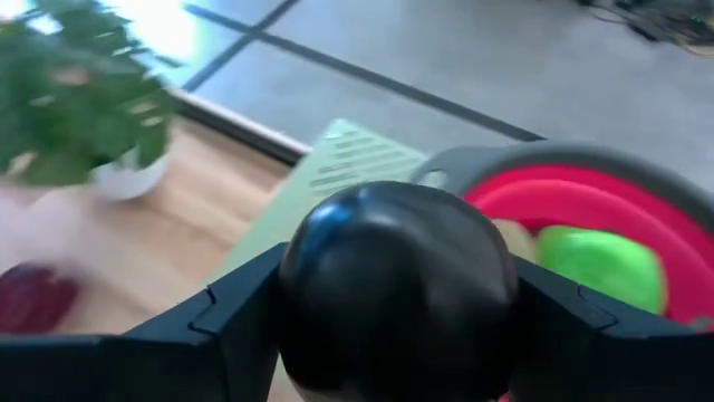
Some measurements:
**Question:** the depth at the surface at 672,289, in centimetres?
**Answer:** 23.3 cm

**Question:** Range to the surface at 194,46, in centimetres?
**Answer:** 195.2 cm

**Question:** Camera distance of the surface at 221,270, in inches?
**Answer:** 10.7 in

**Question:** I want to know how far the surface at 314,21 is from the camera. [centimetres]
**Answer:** 210.7 cm

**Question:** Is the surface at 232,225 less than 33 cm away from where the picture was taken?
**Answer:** nope

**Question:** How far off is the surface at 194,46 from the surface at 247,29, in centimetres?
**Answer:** 29.9 cm

